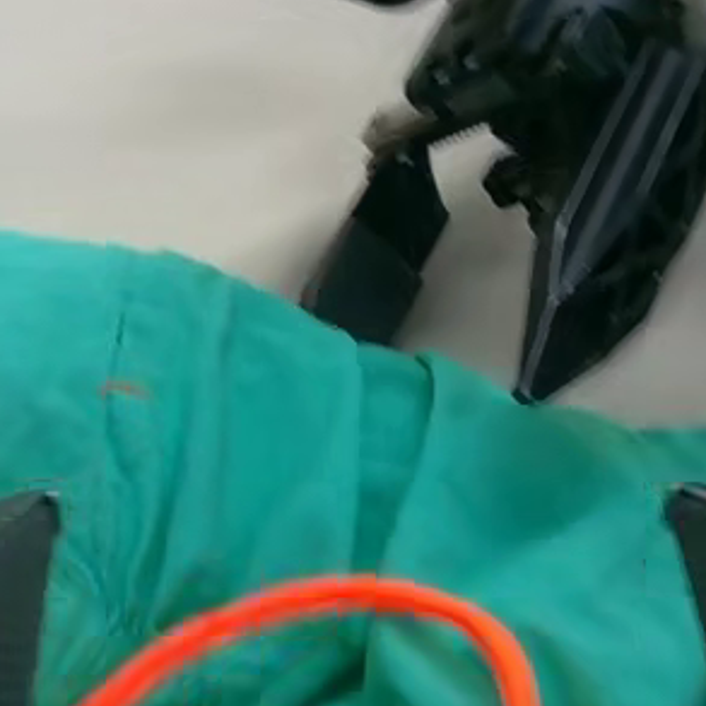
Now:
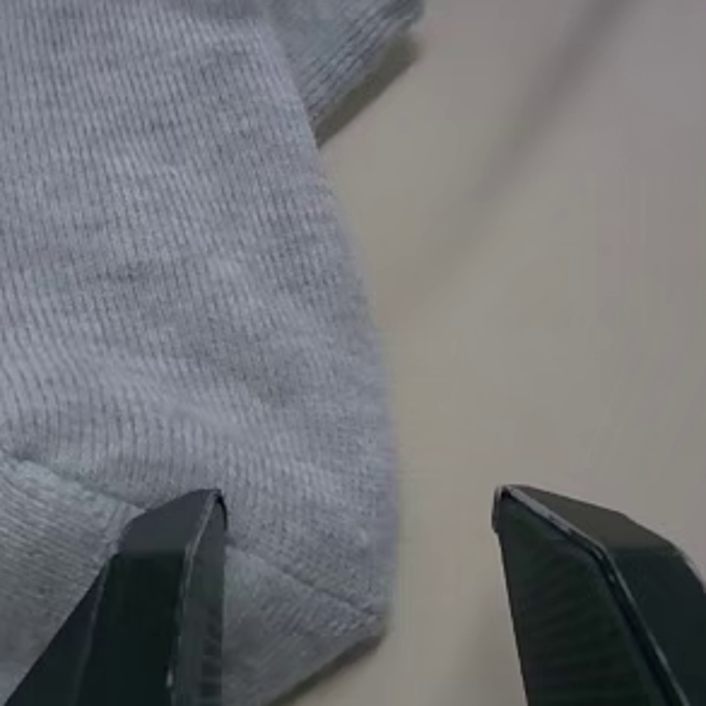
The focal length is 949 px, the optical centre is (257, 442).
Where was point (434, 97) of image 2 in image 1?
[698, 395]
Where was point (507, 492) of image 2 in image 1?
on the gripper
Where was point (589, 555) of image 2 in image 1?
on the gripper
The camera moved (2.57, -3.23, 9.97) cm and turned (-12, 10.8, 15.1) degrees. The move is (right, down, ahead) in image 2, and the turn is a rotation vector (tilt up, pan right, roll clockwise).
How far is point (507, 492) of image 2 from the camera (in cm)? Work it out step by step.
Match in image 1: it moves with the camera, so can't triangulate
Depth by eye ≈ 10.1 cm
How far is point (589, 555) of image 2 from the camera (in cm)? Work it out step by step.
Match in image 1: it moves with the camera, so can't triangulate
Depth by eye ≈ 7.6 cm
